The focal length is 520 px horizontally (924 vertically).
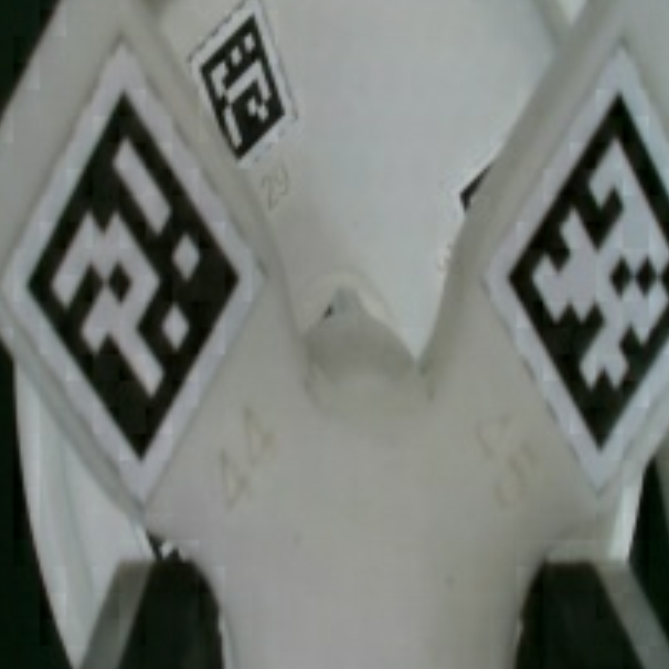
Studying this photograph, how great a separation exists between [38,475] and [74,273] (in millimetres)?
127

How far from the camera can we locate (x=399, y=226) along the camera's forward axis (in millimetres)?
175

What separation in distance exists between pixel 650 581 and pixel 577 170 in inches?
6.50

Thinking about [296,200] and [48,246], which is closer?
[48,246]

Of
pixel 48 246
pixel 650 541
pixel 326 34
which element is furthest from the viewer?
pixel 650 541

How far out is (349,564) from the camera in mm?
72

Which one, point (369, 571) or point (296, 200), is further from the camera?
point (296, 200)

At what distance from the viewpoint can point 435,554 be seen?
72mm

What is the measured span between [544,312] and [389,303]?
113mm

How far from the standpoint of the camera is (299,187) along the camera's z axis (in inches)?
6.75

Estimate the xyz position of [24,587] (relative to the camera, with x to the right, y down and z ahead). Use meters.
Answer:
(-0.109, 0.050, 0.186)

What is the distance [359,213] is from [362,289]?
1.4 centimetres

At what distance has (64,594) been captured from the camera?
0.562 feet

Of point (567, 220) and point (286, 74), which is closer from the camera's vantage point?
point (567, 220)

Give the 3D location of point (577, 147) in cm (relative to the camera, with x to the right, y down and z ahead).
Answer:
(2.8, -1.2, 6.1)

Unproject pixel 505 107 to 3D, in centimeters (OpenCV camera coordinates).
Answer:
(5.6, -4.2, 17.1)

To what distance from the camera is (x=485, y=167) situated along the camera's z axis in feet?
0.570

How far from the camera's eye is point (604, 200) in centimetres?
6.2

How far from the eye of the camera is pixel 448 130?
17.2cm

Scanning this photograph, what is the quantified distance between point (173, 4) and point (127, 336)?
0.118 meters

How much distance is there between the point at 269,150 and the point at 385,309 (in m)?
0.049

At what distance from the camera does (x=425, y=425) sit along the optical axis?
69mm

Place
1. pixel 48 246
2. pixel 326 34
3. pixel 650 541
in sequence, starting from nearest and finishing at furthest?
1. pixel 48 246
2. pixel 326 34
3. pixel 650 541
